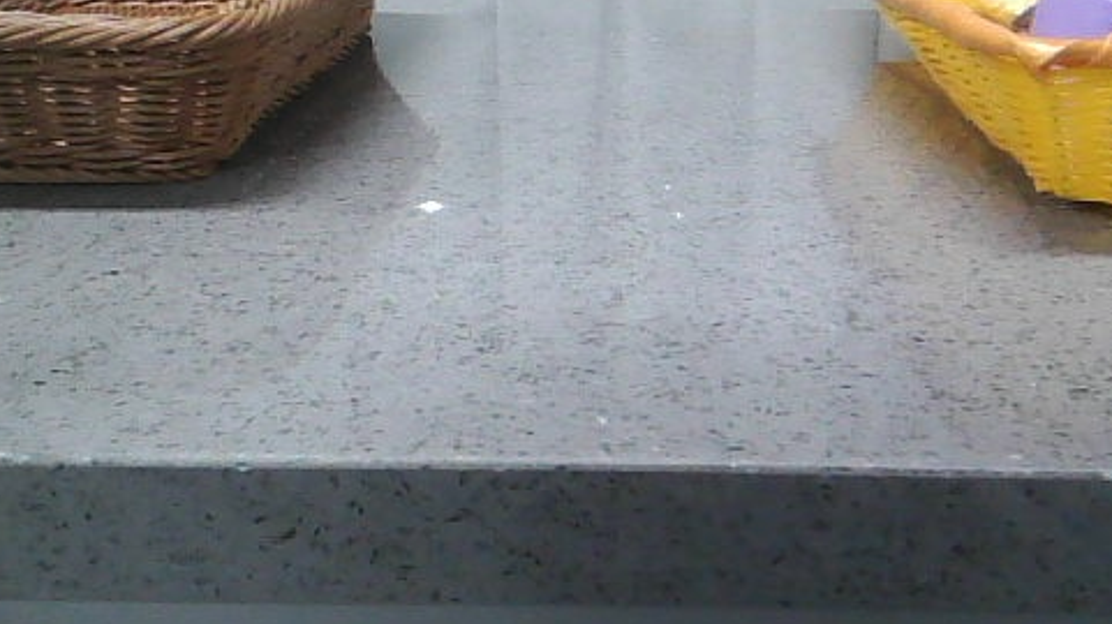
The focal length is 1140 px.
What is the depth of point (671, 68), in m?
0.861
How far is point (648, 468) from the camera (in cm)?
25.2
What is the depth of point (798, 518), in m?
0.254
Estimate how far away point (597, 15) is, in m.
0.851
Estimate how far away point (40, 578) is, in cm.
26.4
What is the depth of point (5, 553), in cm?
26.2
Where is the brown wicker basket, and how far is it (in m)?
(95, 42), 0.359 m
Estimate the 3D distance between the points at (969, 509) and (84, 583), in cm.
20.4
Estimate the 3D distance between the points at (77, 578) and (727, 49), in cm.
68.9
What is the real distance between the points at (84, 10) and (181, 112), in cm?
33.5
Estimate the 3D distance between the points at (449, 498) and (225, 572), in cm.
5.7
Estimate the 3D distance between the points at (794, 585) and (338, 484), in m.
0.106
